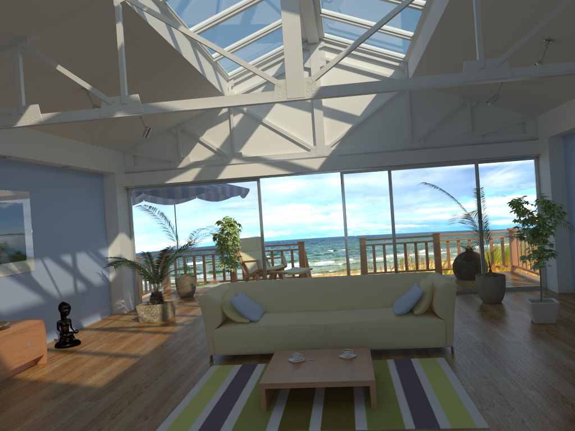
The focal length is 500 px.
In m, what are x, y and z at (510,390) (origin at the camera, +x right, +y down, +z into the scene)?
(1.59, 1.25, 3.56)

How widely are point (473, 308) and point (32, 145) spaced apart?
18.8 ft

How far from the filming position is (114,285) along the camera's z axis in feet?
25.5

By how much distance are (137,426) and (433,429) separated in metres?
1.95

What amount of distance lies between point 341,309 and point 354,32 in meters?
4.09

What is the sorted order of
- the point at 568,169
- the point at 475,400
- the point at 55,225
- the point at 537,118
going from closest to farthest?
the point at 475,400, the point at 55,225, the point at 568,169, the point at 537,118

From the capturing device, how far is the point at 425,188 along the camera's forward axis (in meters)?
7.57

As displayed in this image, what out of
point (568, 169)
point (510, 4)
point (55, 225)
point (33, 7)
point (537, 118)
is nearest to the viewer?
point (33, 7)

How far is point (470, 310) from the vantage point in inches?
248

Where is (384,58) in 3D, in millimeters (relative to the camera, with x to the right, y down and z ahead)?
(1486, -2408, 7641)

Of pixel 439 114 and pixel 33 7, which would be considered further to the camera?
pixel 439 114

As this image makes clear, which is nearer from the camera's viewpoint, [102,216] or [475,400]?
[475,400]

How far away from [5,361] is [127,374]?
3.68 ft

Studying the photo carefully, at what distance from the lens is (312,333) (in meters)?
4.63

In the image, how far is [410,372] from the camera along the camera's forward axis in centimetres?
406

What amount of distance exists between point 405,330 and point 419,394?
3.27ft

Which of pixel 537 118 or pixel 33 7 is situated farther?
pixel 537 118

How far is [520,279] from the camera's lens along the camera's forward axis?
7470 mm

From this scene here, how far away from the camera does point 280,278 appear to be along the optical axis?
8.26m

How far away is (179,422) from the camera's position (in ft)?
11.0

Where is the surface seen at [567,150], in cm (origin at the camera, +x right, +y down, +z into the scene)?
(386, -90, 685)

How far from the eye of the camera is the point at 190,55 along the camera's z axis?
5971 mm

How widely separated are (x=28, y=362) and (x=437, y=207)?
18.8 ft
